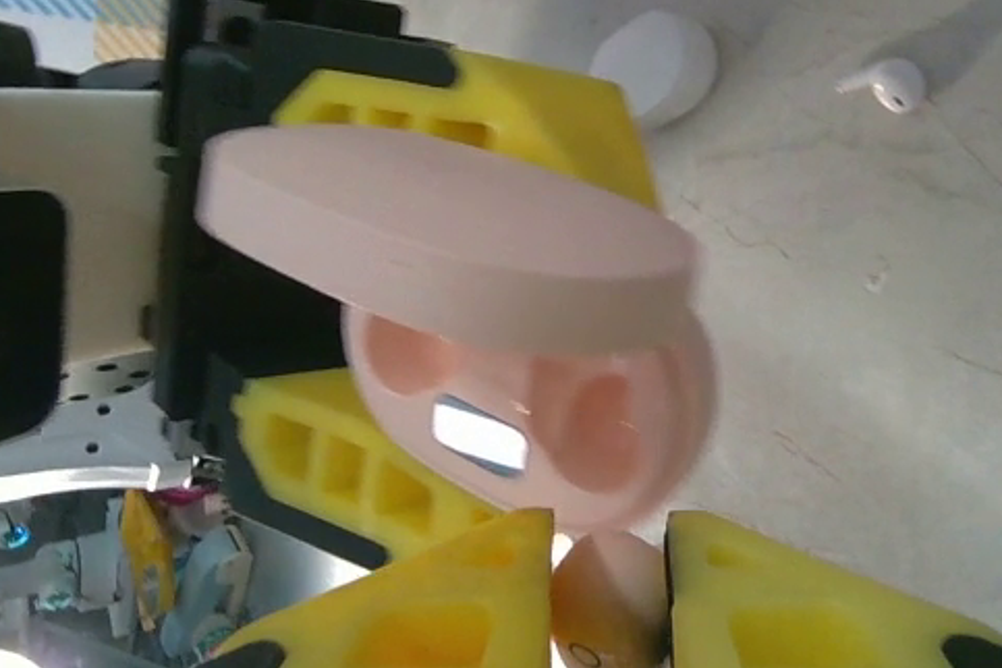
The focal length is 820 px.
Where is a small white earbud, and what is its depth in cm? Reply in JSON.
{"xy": [895, 79], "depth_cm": 25.7}
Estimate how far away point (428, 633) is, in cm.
7.2
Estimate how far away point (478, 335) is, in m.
0.073
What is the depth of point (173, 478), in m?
0.414
